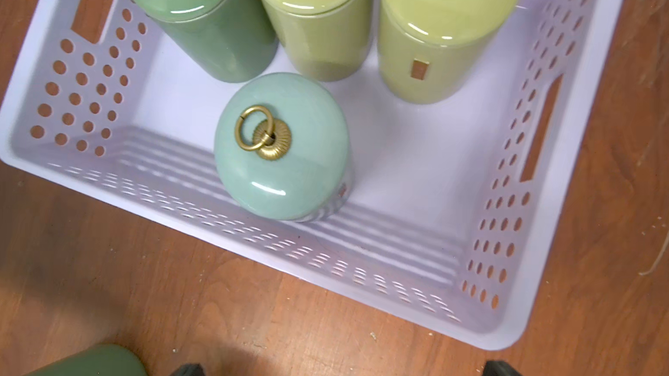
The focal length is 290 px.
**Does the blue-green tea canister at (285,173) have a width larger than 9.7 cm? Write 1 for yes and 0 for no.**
0

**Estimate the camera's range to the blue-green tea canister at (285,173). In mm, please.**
156

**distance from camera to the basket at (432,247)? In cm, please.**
23.9

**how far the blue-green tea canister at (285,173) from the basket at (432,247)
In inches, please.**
5.5

